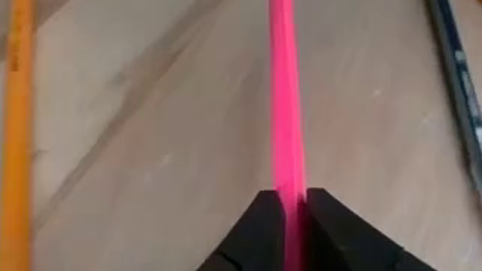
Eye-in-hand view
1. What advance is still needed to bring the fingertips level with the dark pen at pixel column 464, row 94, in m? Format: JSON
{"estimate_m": 0.058}
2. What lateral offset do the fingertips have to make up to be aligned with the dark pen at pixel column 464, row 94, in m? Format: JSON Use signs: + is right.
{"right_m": 0.063}
